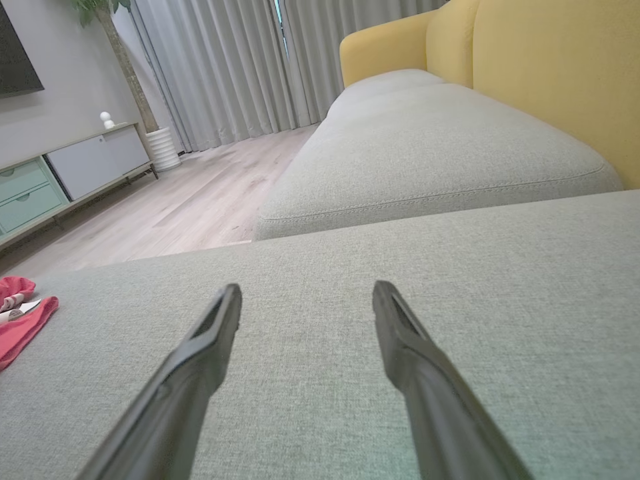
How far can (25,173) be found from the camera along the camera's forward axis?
177.4cm

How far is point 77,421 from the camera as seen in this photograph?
0.582ft

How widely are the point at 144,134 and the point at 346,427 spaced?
317.3 cm

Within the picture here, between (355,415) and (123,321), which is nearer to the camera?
(355,415)

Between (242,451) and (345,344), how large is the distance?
0.079 metres

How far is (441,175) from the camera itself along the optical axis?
1.635ft

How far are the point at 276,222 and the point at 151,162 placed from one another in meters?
2.728

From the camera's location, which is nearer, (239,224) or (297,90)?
(239,224)

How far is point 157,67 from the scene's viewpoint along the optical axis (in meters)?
3.444

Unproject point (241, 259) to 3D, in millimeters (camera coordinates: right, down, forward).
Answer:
(-78, 20, 321)

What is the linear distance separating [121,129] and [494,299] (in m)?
2.958

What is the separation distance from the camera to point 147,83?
335.7 cm

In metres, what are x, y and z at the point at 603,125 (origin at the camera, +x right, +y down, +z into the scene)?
(0.432, -0.176, 0.524)

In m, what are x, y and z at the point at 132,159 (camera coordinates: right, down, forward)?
(-1.493, -0.644, 2.582)

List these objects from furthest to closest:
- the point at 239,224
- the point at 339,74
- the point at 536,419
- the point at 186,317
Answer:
the point at 339,74 > the point at 239,224 > the point at 186,317 > the point at 536,419

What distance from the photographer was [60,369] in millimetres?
224

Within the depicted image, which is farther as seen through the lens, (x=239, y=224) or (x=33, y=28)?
(x=33, y=28)

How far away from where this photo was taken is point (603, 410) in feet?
0.434

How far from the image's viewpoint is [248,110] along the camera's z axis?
3.539 meters

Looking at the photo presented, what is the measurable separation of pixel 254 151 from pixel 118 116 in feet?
4.139

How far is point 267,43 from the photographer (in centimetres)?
324.4

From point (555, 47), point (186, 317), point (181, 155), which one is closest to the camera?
point (186, 317)

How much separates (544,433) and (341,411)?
0.084 m
